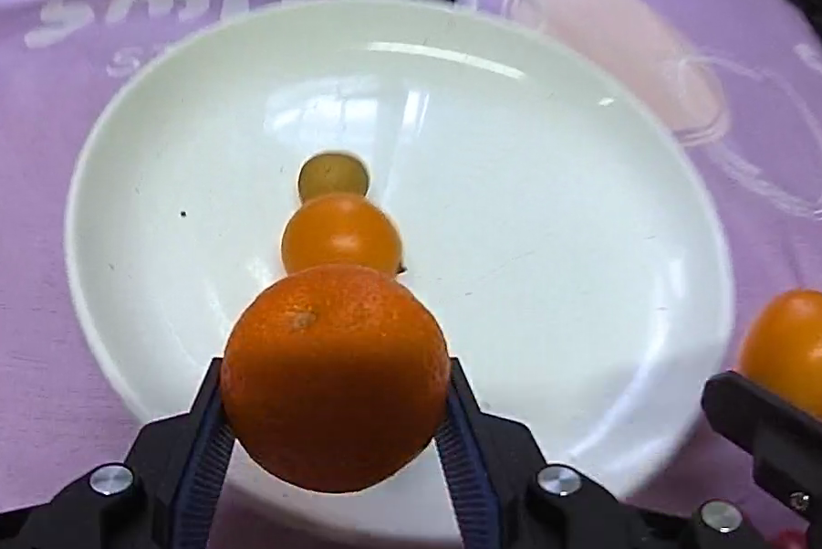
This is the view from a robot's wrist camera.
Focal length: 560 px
Would the orange at (333,374) turn out too wide for fingers spreading to 2 centimeters? (yes/no) Yes
The spot occupied by the orange at (333,374) is where the white plate at (561,230) needs to end up; what move in the camera's left/right, up/down and forward/back directions gets it there? Report lengths in cm. Left 10 centimeters, down 3 centimeters, back 13 centimeters
